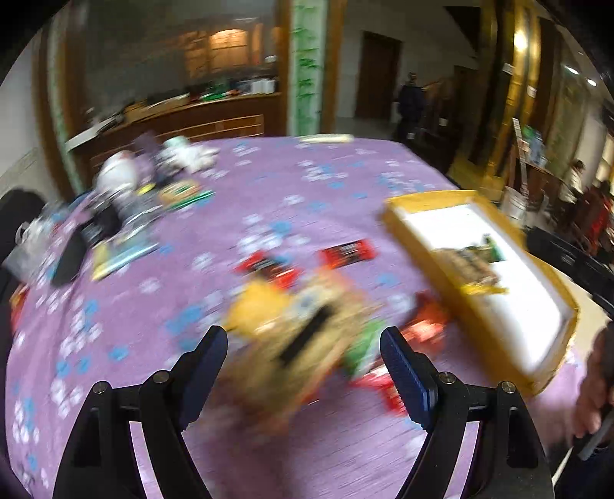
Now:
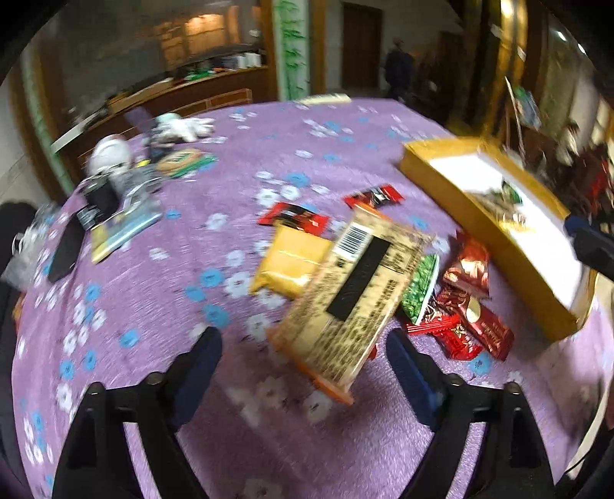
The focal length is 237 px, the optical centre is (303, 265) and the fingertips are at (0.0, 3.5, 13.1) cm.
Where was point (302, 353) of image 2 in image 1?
[251, 391]
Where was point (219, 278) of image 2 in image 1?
[197, 315]
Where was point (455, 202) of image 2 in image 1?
[427, 261]
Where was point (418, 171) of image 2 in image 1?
[396, 226]
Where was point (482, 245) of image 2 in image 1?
[444, 306]
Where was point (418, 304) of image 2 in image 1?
[357, 362]
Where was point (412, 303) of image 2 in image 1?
[353, 360]
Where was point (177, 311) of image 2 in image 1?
[159, 338]
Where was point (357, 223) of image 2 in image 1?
[315, 287]
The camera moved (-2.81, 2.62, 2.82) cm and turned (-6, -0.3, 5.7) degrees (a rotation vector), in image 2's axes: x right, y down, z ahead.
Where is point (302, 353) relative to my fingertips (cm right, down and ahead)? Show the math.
Match in image 1: (251, 391)
Lens distortion: too large to triangulate
Estimated depth ≈ 12.9 cm
Right of the camera ≈ 0.0 cm
Down from the camera ≈ 5.1 cm
Offset = (right, down, depth) − fingertips = (0.0, 5.1, 12.9) − (0.0, 3.5, 13.1) = (0.0, 1.6, -0.2) cm
Between the fingers? maybe
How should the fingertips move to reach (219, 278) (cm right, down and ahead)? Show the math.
Match in image 1: (197, 315)
Lens distortion: too large to triangulate
Estimated depth ≈ 19.3 cm
Right of the camera ≈ -7.1 cm
Down from the camera ≈ 1.1 cm
Offset = (right, down, depth) − fingertips = (-7.1, 1.1, 19.3) − (0.0, 3.5, 13.1) = (-7.1, -2.4, 6.2) cm
Between the fingers? no
